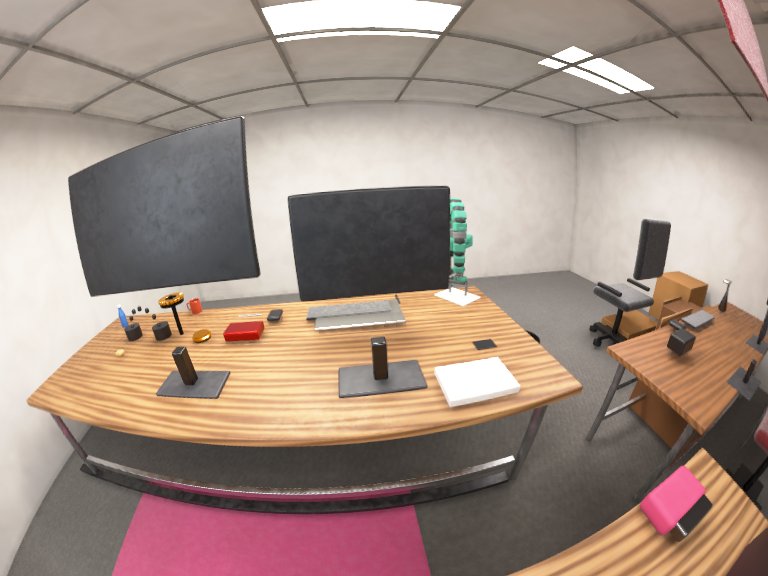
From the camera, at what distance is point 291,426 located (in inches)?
37.10

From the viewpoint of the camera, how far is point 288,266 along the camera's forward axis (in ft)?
13.59

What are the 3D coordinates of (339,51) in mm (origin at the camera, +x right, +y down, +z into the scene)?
(-368, -1956, 1866)

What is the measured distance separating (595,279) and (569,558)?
4.91 meters

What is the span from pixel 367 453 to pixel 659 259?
9.647ft

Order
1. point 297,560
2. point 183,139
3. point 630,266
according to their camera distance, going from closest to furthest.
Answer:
point 183,139 → point 297,560 → point 630,266

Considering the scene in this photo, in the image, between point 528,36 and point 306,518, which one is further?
point 528,36

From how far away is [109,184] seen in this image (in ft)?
2.49

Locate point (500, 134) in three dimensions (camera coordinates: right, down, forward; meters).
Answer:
(1.773, -2.336, 3.821)

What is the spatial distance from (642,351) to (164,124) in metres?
5.21

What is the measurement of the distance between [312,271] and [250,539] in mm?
1416

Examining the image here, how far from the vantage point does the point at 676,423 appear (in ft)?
3.66

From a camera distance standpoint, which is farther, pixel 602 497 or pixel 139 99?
pixel 139 99

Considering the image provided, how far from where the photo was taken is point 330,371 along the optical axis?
126.1cm

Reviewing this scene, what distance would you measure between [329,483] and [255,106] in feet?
13.34

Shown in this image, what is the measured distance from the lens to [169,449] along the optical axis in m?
1.49

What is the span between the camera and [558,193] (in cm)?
425.5

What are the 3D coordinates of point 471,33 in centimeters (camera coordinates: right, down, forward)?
(64.4, -187.4, 152.7)

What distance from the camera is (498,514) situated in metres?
1.14

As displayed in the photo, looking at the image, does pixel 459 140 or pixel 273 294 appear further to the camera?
pixel 273 294

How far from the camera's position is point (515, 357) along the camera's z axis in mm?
1271

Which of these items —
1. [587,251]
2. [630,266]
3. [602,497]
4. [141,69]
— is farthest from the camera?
[587,251]

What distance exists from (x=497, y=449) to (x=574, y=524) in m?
0.71
